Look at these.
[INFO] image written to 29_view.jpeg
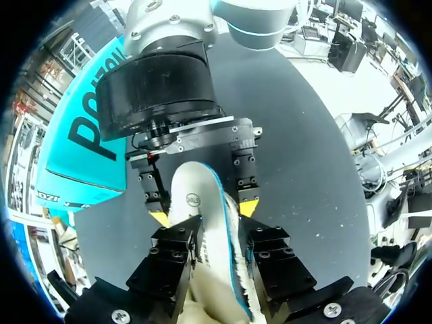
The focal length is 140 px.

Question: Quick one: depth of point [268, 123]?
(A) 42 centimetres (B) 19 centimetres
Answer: B

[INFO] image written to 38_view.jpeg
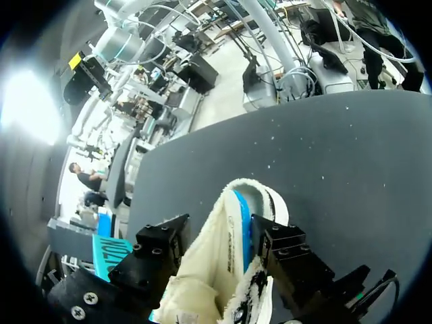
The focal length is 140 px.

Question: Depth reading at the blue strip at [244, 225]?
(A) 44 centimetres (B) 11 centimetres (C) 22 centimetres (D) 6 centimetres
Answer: B

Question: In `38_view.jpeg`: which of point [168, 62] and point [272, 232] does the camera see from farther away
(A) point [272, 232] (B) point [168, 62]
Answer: B

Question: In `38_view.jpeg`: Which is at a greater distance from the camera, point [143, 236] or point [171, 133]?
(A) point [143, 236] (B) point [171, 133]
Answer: B

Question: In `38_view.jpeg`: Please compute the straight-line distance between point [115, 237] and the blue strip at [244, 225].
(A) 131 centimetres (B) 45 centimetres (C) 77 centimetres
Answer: A

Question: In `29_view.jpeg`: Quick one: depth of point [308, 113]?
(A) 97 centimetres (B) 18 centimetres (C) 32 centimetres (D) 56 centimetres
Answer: B

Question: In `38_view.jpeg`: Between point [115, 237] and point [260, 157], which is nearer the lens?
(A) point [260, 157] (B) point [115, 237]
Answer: A

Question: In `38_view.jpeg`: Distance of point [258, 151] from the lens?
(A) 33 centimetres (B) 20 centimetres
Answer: B

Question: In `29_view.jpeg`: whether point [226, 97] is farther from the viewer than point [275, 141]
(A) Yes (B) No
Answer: A

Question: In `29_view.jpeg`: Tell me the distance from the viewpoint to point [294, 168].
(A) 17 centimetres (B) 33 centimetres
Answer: A

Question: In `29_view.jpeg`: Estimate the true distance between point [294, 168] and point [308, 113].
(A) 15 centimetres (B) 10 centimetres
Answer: B

